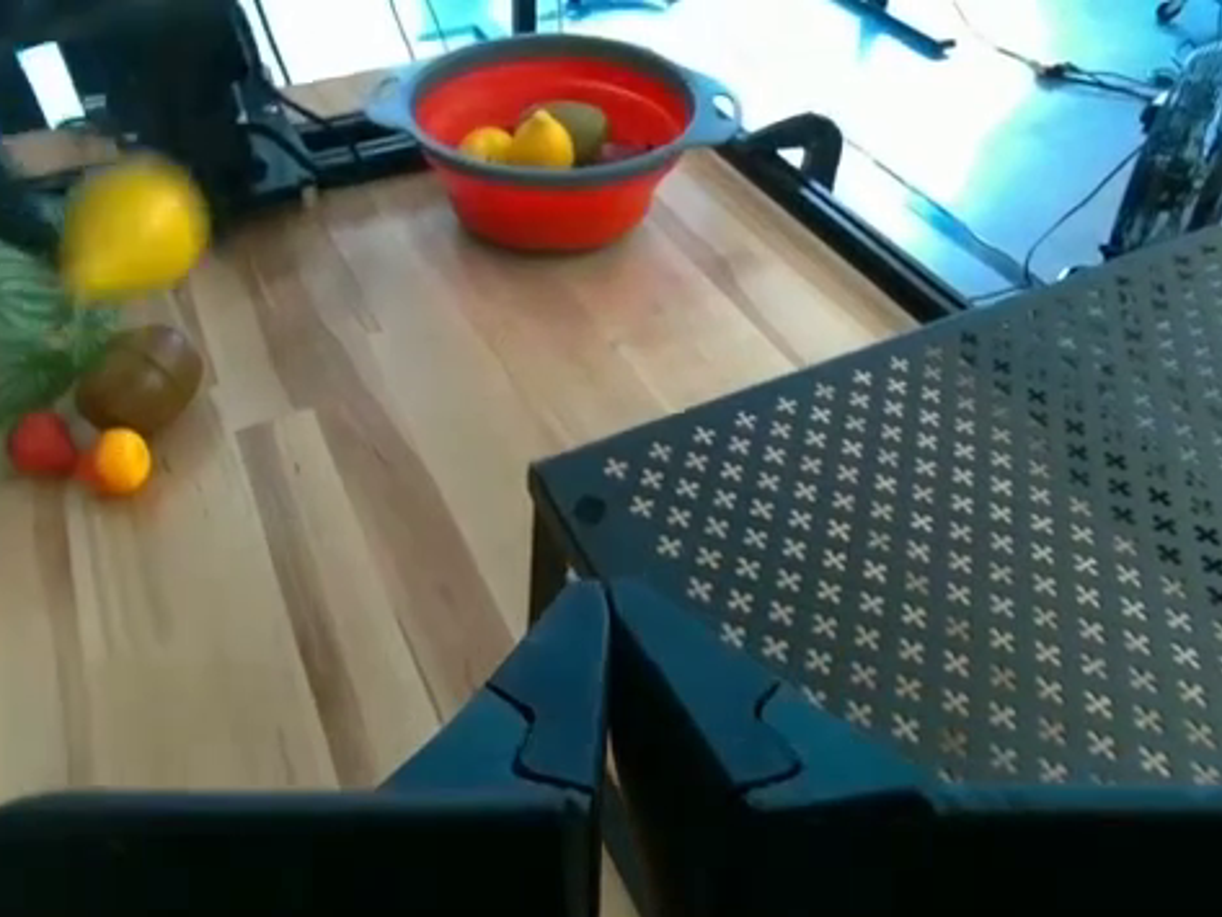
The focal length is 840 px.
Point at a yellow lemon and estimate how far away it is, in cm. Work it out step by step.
Location: (138, 210)
Edges: (60, 242), (206, 208)
Apparent size = sqrt((206 - 60)^2 + (242 - 208)^2) = 150 px
Actual size ≈ 4.9 cm
Depth = focal length * actual size / apparent size = 840 * 4.9 / 150 = 27.4 cm
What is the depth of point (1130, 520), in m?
0.245
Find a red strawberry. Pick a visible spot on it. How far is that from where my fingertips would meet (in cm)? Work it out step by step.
Where the fingertips would meet: at (616, 606), depth ≈ 10.9 cm
Red strawberry: at (40, 440), depth ≈ 42.7 cm
Forward = object depth - fingertip depth = 42.7 - 10.9 = 31.8 cm
Right of the fingertips ≈ -26.5 cm
Down from the fingertips ≈ -3.1 cm
Total distance = sqrt(forward^2 + right^2 + down^2) = sqrt(31.8^2 + (-26.5)^2 + (-3.1)^2) = 41.5 cm
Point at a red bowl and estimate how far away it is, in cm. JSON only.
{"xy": [533, 207], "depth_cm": 51.9}
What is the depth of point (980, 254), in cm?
214.7
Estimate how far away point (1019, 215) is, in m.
2.263
